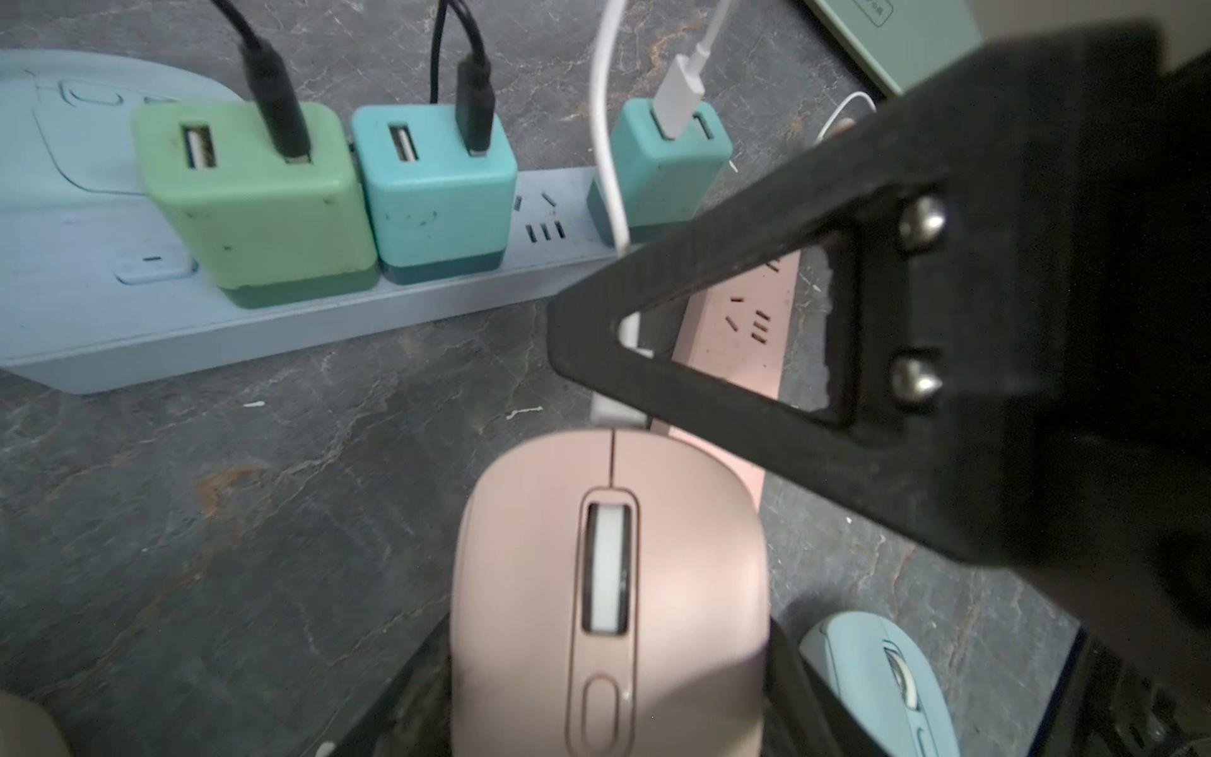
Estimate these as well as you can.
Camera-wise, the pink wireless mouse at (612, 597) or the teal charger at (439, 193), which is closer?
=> pink wireless mouse
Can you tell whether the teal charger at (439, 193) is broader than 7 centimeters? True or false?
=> false
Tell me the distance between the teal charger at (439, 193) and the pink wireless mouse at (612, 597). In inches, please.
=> 4.0
